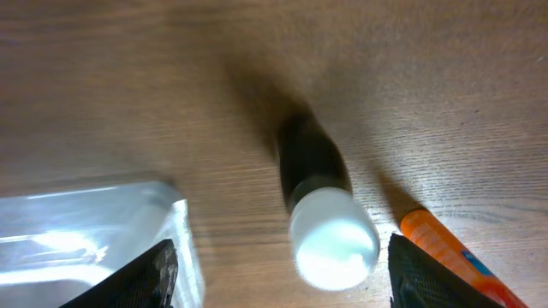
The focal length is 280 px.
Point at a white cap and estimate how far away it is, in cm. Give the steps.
Location: (334, 235)
Edges: (324, 187), (345, 289)
Apparent size = √((345 − 324)² + (289 − 187)²) = 104 px
True size ≈ 3.6 cm
Depth = focal length × true size / apparent size = 280 × 3.6 / 104 = 9.7 cm
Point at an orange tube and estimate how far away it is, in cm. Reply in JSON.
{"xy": [425, 231], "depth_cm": 19.5}
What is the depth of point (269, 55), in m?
0.176
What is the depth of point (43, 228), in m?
0.216
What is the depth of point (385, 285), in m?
0.240
